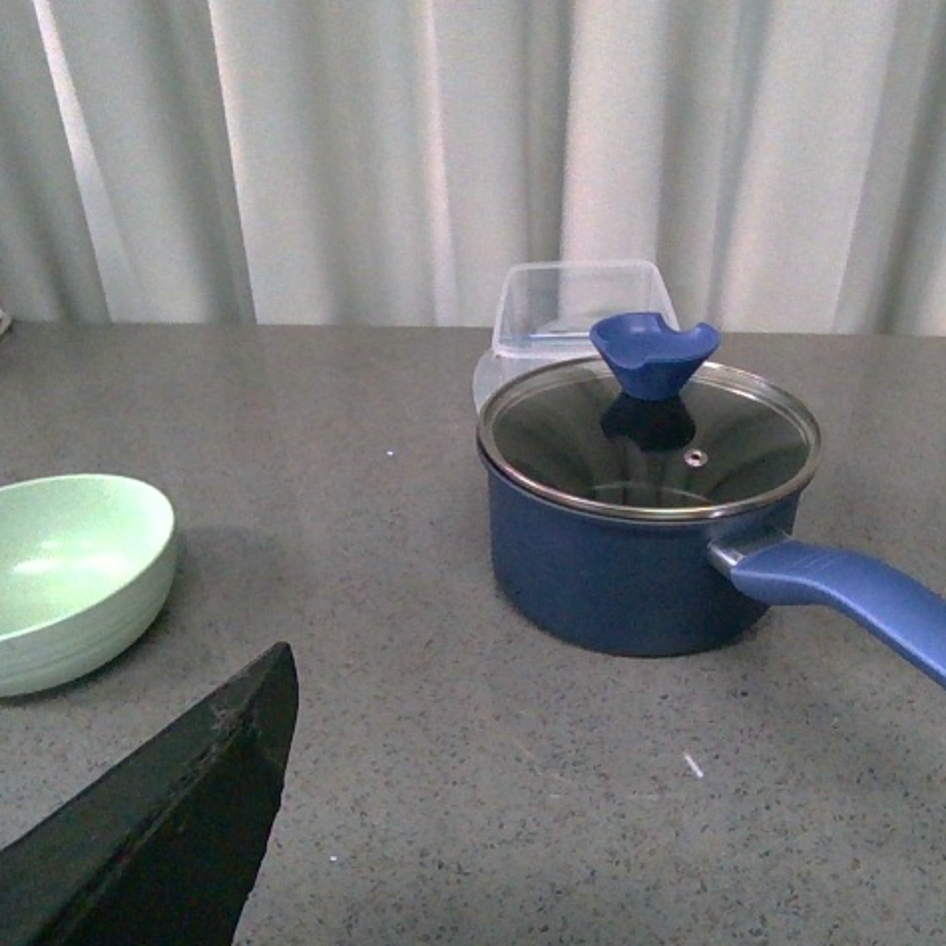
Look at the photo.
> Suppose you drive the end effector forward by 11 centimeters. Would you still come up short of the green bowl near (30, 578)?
Yes
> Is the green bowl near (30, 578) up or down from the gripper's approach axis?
Down
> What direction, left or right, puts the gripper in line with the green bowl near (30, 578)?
Left
